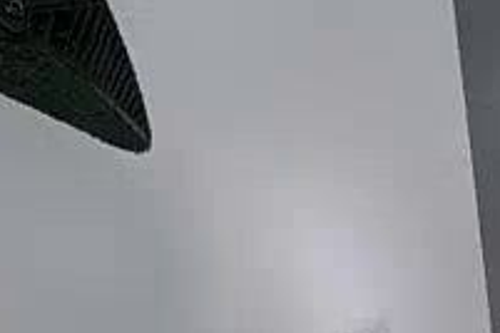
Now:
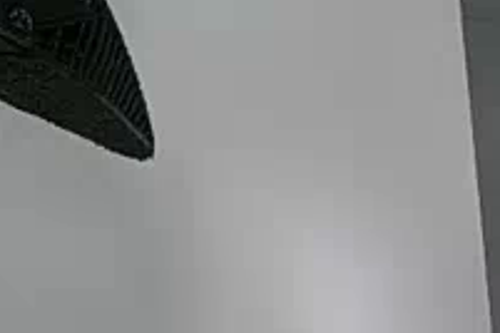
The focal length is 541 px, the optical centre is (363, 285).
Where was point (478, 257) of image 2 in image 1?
[470, 199]
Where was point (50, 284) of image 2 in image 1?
[24, 203]
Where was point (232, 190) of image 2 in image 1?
[212, 114]
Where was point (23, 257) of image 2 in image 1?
out of view
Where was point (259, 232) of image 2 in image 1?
[243, 160]
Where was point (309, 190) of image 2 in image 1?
[293, 119]
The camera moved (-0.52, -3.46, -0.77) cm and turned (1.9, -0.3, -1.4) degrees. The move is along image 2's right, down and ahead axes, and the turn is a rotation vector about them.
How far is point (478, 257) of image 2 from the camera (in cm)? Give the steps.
Same point in image 1: (470, 199)
Lens distortion: small
With the camera's turn undone = (470, 199) rotated by (-1.9, 0.3, 1.4) degrees = (474, 220)
Disparity in y = 220 - 257 = -37 px
Pixels from centre = 220 - 285 = -65 px
Depth = (focal length · move down - pixels from centre · move ahead) / disparity = (541 · (-3.46) - (-65) · (-0.77)) / (-37) = (-1871.86 - 50.05) / (-37) = -1921.91 / (-37) = 51.9 cm
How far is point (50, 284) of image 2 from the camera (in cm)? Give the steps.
Same point in image 1: (24, 203)
Lens distortion: small
With the camera's turn undone = (24, 203) rotated by (-1.9, 0.3, 1.4) degrees = (31, 213)
Disparity in y = 213 - 284 = -71 px
Pixels from centre = 213 - 285 = -72 px
Depth = (focal length · move down - pixels from centre · move ahead) / disparity = (541 · (-3.46) - (-72) · (-0.77)) / (-71) = (-1871.86 - 55.44) / (-71) = -1927.3 / (-71) = 27.1 cm
